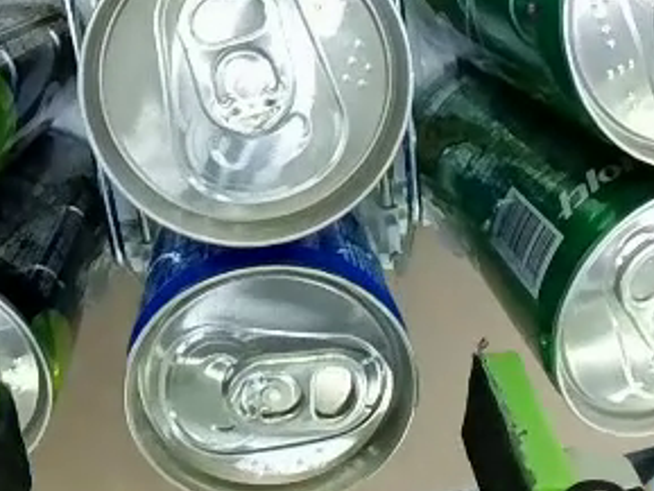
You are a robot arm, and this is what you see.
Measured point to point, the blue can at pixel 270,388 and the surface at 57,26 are 118 millimeters apart.
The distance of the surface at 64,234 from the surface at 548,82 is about 119 millimeters.
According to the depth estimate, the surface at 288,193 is 127 millimeters from the camera.
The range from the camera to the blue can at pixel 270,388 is 141 millimeters.
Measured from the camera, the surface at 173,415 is 142 millimeters away.
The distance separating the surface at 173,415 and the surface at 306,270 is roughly 36 millimeters.
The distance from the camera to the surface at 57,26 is 201 millimeters.
